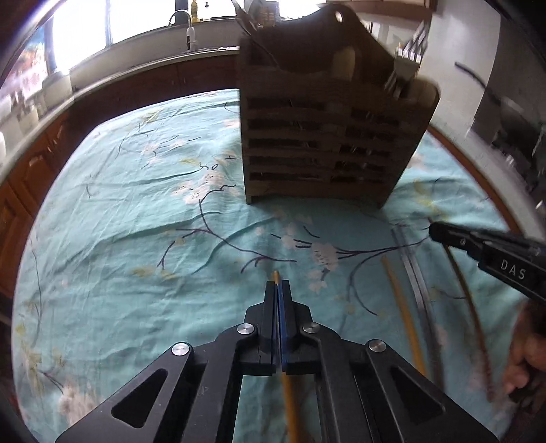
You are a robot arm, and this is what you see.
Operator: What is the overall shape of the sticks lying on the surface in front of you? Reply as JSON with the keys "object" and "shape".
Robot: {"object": "sticks", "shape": "long, thin and straight"}
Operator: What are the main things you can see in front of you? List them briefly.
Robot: table, thin sticks, brown container, another gripper, person's hand
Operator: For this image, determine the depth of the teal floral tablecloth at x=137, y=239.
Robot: The estimated depth of the teal floral tablecloth at x=137, y=239 from the camera is 14.7 centimetres.
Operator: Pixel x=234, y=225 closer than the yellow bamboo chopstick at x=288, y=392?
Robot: no
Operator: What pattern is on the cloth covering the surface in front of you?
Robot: flowers and branches
